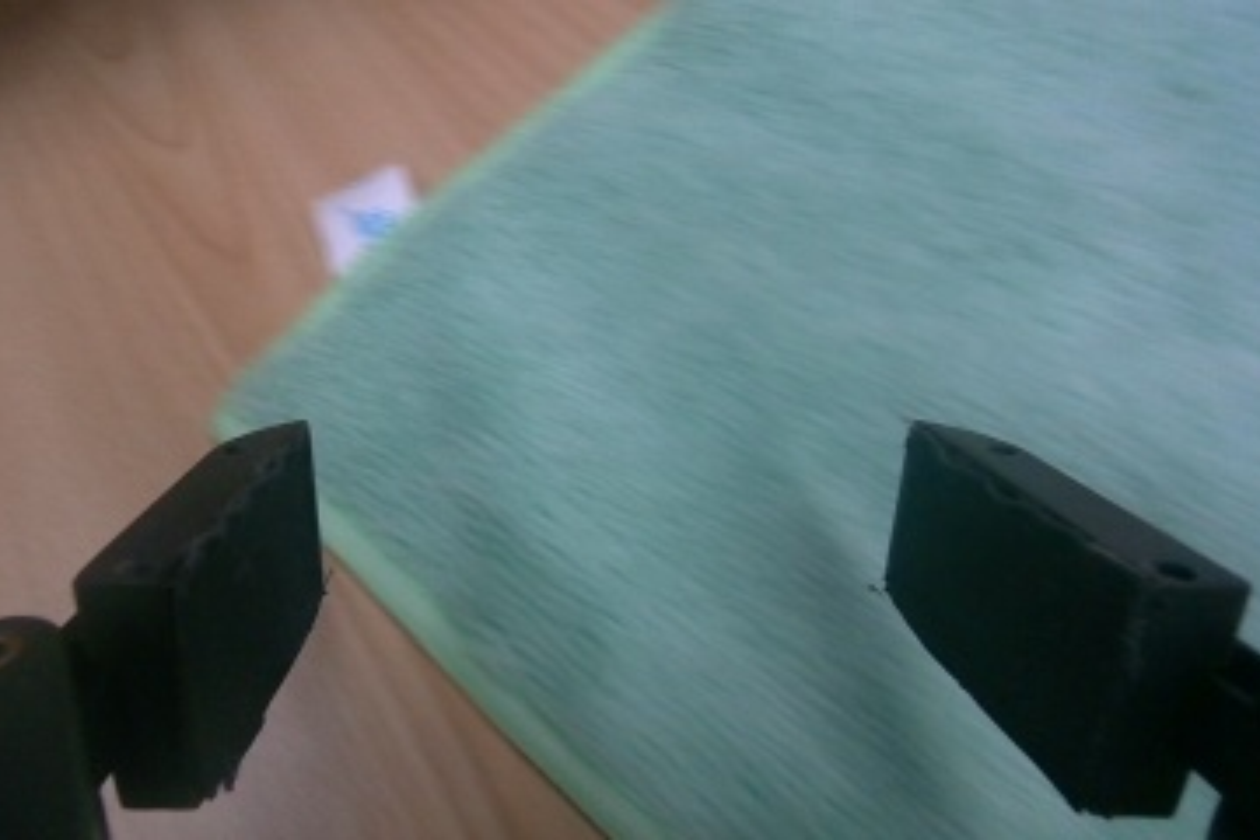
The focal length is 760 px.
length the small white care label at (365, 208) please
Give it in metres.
0.024 m
